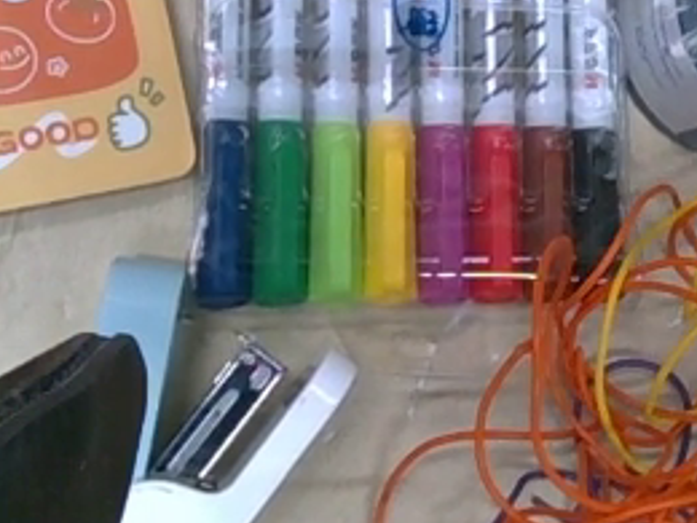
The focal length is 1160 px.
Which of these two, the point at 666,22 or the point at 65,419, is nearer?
the point at 65,419

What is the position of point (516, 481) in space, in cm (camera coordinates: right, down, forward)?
(4.1, 5.2, 27.7)

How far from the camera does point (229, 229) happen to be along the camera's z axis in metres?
0.25

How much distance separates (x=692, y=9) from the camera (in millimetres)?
233

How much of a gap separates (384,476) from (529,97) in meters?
0.09

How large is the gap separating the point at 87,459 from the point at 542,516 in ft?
0.55

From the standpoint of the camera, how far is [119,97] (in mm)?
257

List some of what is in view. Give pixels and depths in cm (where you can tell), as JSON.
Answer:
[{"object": "cables", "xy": [682, 476]}, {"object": "marker pack", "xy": [403, 20], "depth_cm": 26.2}]

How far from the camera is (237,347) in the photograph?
0.878ft

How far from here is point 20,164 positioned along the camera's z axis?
25.3 centimetres

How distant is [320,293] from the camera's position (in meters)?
0.26

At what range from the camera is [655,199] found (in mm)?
283

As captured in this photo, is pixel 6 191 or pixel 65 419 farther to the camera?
pixel 6 191

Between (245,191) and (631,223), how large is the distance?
0.309 ft

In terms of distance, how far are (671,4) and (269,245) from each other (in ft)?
0.34

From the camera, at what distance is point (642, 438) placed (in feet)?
0.91

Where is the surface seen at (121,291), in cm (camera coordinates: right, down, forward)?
(-4.5, 0.5, 24.5)
